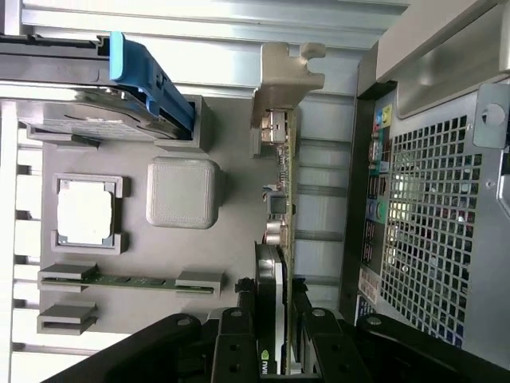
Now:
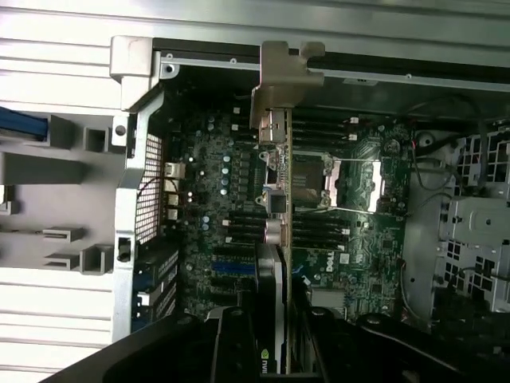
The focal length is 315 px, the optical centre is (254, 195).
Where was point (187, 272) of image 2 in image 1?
hidden
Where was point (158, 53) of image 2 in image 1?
out of view
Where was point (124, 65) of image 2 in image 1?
out of view
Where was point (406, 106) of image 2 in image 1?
out of view
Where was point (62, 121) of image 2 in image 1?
[208, 108]
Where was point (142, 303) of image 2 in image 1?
out of view
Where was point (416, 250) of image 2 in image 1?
out of view
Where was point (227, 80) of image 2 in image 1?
out of view
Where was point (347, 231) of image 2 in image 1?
out of view
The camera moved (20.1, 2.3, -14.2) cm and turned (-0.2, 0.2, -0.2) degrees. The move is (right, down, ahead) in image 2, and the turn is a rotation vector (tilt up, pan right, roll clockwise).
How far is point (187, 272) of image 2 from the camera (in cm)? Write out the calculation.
In image 1: hidden, so can't triangulate
Depth ≈ 40.4 cm
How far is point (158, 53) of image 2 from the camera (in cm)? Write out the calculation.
In image 1: out of view, so can't triangulate
Depth ≈ 24.3 cm
